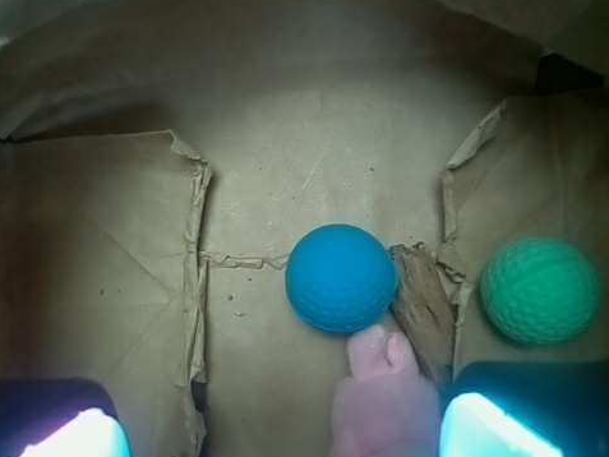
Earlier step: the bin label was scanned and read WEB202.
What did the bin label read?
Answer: WEB202
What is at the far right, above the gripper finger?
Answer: A green dimpled ball
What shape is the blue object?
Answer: Round, like a sphere
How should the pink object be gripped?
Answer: Close the gripper gently around its body, since it looks soft and plush.
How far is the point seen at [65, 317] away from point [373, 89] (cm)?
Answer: 16.7
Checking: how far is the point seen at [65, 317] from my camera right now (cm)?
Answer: 17.4
